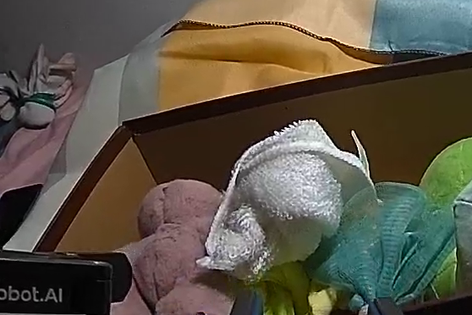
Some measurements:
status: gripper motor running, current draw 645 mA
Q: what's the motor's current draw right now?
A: 645 mA
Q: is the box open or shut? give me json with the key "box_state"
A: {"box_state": "open"}
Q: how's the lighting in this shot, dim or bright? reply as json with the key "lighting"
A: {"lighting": "dim"}
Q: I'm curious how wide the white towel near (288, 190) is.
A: 6.5 centimeters
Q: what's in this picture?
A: an open box holding a fuzzy pink item, a white terry cloth item, teal mesh and some yellow and green things, with yellow and blue-grey fabric behind it.
